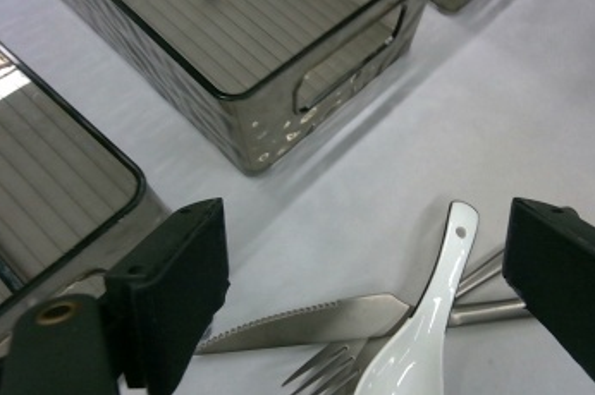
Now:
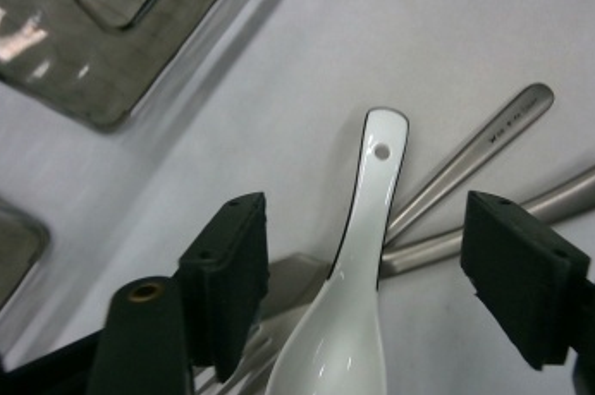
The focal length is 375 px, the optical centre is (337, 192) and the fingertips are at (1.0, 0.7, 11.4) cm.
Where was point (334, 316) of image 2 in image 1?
[410, 348]
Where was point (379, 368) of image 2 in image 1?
out of view
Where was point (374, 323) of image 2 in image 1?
[439, 359]
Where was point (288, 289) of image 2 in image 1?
[376, 320]
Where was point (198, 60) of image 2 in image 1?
[326, 139]
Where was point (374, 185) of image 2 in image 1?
[453, 255]
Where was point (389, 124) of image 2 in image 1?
[467, 214]
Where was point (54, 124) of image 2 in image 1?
[212, 161]
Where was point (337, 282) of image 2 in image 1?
[417, 321]
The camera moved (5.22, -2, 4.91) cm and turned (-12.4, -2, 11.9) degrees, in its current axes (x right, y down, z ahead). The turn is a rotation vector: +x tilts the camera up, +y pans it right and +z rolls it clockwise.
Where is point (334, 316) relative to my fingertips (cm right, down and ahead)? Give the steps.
Same point in image 1: (410, 348)
Lens distortion: small
Without the rotation = (410, 348) rotated by (12.4, 2, -11.9) degrees = (440, 242)
Shift in x = 440 - 334 = 106 px
Pixels from centre = 440 - 337 = 103 px
Depth = (focal length × move right - pixels from centre × move ahead) / shift = (375 × 5.22 - 103 × 4.91) / 106 = (1957.5 - 505.73) / 106 = 1451.77 / 106 = 13.7 cm
Right of the camera = (x - centre x) × depth / focal length = (334 - 337) × 13.7 / 375 = -0.1 cm
Down from the camera = (y - centre y) × depth / focal length = (316 - 192) × 13.7 / 375 = 4.5 cm
Offset = (right, down, depth) - fingertips = (-0.1, 4.5, 13.7) - (1.0, 0.7, 11.4) = (-1.1, 3.8, 2.3) cm
Is that point where the fingertips would close? no
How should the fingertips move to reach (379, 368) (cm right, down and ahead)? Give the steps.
Same point in image 1: out of view, so can't triangulate
Depth ≈ 13.5 cm
Right of the camera = (x - centre x) × depth / focal length = (379 - 337) × 13.5 / 375 = 1.5 cm
Down from the camera = (y - centre y) × depth / focal length = (368 - 192) × 13.5 / 375 = 6.3 cm
Offset = (right, down, depth) - fingertips = (1.5, 6.3, 13.5) - (1.0, 0.7, 11.4) = (0.5, 5.6, 2.1) cm
Is that point where the fingertips would close? no
